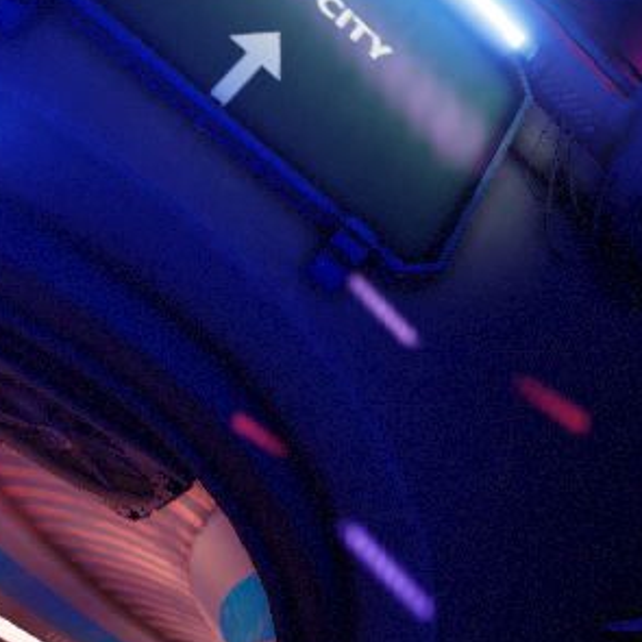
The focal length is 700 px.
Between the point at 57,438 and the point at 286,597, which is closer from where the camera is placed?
the point at 286,597

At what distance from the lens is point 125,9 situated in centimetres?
978

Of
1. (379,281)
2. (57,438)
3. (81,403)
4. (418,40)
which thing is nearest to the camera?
(379,281)

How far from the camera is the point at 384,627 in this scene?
995 cm

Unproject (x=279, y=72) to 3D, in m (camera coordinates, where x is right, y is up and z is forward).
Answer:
(-0.52, 3.42, 10.59)

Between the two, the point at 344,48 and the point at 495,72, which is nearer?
the point at 344,48

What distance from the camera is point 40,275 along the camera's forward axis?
11223mm

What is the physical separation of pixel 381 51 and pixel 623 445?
7.80 metres

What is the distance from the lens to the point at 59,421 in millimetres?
15681

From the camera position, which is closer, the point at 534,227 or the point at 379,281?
the point at 379,281

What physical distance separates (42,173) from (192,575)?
45.0 feet

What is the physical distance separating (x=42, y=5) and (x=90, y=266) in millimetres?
3637

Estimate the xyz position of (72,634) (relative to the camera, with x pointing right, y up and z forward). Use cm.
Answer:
(-1264, -1616, 3503)

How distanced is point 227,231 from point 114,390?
482 cm

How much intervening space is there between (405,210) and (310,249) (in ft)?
5.18

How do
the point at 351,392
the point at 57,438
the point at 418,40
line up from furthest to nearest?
1. the point at 57,438
2. the point at 418,40
3. the point at 351,392

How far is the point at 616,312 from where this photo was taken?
1316cm

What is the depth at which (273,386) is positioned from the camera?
11316 mm

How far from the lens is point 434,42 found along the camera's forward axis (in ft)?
41.0

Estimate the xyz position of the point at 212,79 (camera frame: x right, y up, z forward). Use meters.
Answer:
(-1.38, 3.11, 9.98)

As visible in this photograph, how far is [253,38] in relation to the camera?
34.8 feet

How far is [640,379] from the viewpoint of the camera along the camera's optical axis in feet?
41.8

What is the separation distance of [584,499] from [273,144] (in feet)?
24.1
